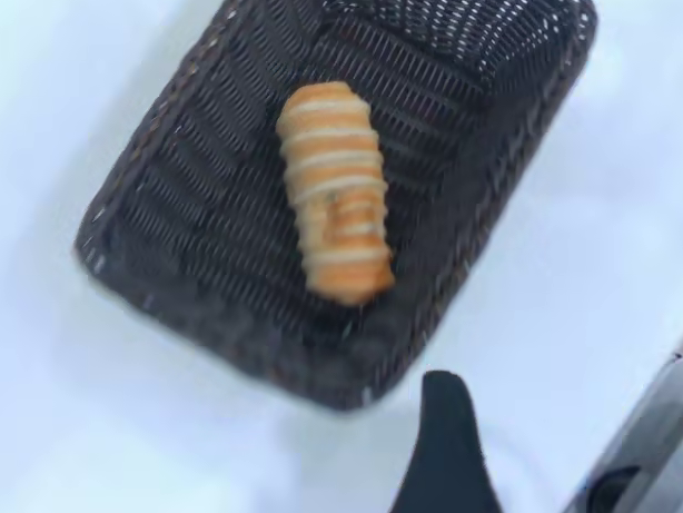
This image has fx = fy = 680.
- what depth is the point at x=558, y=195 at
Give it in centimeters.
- 49.7 centimeters
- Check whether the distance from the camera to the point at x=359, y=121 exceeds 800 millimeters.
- no
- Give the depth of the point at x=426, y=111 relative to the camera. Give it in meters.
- 0.494 meters
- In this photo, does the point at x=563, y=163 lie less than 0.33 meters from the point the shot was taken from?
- no
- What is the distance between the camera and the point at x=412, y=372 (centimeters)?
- 46.2 centimeters
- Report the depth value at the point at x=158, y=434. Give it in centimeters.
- 44.5 centimeters
